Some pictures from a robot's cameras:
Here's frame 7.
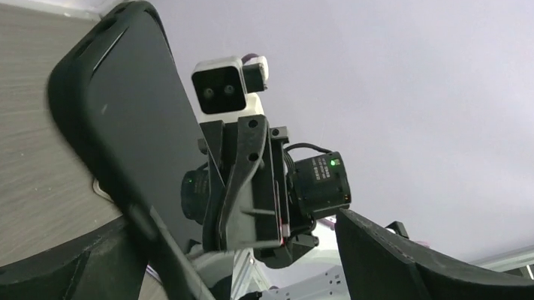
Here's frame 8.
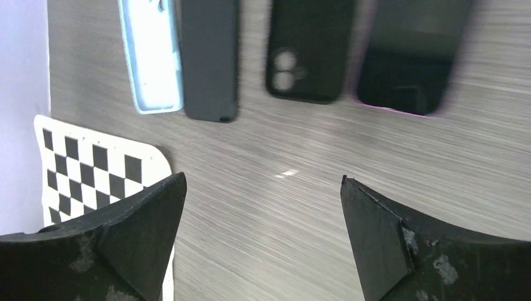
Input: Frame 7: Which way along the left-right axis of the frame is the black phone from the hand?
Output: Left.
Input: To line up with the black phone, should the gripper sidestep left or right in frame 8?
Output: Right.
